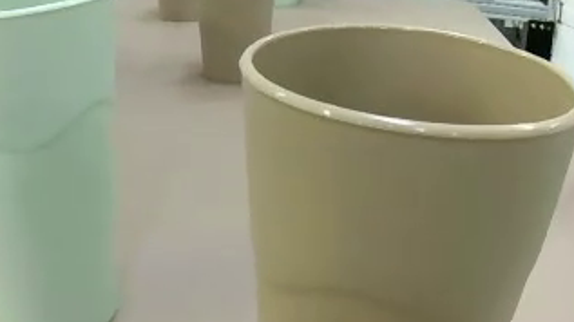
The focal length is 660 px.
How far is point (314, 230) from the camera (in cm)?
14.5
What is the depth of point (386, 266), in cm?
14.0
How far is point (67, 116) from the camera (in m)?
0.25
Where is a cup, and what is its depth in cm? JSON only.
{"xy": [408, 151], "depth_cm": 12.4}
